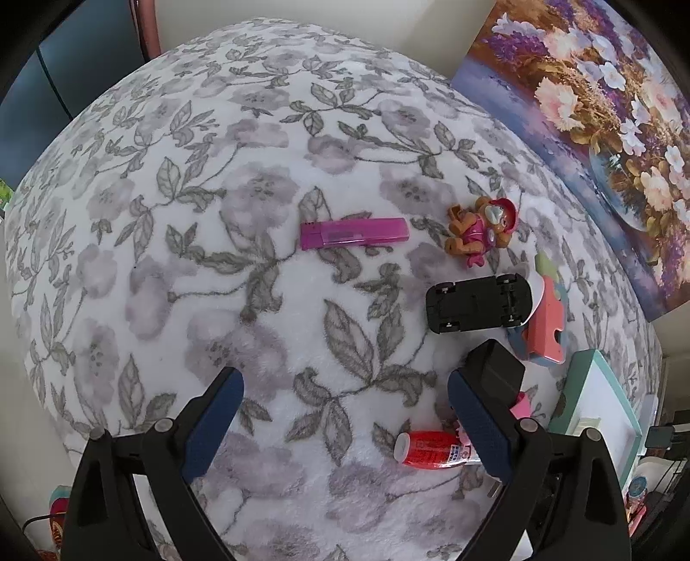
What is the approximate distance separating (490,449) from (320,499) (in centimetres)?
13.1

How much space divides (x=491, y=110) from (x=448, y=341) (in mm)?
364

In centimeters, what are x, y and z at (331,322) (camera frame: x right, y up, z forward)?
(-0.8, -1.7, 17.5)

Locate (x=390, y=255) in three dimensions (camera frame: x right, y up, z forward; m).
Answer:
(0.035, 0.030, 0.195)

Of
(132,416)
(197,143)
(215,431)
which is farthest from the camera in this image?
(197,143)

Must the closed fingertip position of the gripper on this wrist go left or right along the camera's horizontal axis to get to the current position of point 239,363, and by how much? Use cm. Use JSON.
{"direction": "left", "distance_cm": 6.8}

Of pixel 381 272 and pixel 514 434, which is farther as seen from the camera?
pixel 381 272

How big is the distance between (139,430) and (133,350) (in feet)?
0.20

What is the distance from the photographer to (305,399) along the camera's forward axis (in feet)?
0.52

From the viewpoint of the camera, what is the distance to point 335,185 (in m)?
0.20

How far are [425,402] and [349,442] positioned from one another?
60 millimetres

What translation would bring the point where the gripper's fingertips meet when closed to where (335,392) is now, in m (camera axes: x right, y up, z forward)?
(-0.005, -0.028, 0.033)

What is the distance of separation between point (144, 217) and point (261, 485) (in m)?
0.23

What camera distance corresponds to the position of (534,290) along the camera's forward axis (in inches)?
6.12

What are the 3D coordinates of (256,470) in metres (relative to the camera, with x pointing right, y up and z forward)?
(-0.058, -0.115, 0.142)

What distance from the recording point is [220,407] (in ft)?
0.28

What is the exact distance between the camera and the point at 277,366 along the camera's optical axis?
16.3cm

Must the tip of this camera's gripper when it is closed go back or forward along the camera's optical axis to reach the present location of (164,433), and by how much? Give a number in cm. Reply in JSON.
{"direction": "back", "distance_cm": 7.0}

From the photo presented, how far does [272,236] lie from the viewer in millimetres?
185

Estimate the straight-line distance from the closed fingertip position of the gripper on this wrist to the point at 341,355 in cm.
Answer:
4.0

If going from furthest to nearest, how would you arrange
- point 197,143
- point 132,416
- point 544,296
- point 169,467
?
point 197,143, point 544,296, point 132,416, point 169,467

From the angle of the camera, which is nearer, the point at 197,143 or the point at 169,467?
the point at 169,467

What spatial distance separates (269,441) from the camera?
0.488 ft

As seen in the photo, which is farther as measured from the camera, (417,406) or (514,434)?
(417,406)

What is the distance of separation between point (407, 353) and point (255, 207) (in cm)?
15.7

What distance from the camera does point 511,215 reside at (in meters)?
0.19

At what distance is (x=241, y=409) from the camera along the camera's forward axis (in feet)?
0.50
